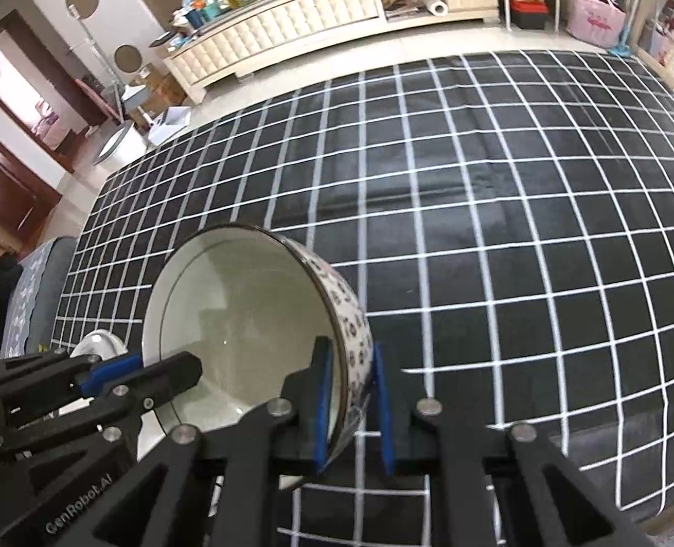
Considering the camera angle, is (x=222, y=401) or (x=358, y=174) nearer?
(x=222, y=401)

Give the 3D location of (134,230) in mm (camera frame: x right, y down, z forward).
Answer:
(-310, -63, 404)

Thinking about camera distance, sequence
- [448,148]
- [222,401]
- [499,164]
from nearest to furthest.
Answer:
[222,401], [499,164], [448,148]

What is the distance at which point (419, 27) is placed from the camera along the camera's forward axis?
113.9 cm

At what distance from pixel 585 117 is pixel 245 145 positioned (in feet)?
1.41

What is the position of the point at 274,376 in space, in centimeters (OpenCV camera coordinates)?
(-3.1, 5.1, 14.8)

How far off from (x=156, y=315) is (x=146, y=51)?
2157 millimetres

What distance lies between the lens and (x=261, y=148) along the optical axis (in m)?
0.37

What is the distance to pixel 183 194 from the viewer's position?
0.39m

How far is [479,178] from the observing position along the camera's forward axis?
0.830ft

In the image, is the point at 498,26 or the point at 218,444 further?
the point at 498,26

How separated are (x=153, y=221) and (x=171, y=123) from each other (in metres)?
1.34

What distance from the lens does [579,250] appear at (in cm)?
19.7

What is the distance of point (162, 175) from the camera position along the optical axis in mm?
439

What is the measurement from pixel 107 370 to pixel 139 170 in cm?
51.6

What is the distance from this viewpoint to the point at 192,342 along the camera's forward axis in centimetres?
14.5

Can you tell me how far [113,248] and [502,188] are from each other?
0.53 metres

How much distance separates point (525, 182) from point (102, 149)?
6.519 feet

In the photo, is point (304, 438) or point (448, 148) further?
point (448, 148)

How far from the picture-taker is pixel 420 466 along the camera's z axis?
2.55 inches

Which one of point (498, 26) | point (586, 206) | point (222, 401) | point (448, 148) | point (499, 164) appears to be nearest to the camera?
point (222, 401)

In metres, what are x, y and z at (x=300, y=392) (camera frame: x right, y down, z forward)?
(-0.011, 0.035, 0.088)

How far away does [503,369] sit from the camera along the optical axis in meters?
0.19
